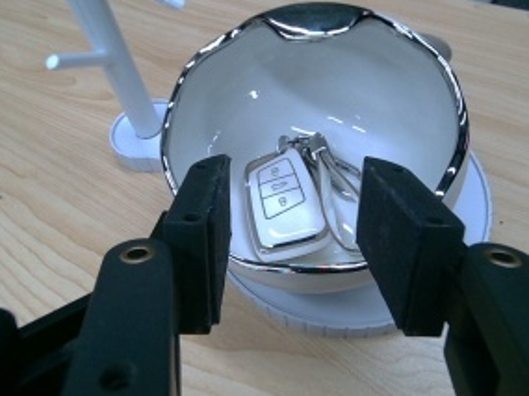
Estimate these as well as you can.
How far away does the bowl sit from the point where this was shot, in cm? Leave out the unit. 21.7
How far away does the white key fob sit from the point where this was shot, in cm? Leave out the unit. 20.0
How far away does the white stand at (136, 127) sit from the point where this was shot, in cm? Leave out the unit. 28.2
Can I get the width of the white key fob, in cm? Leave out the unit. 3.7
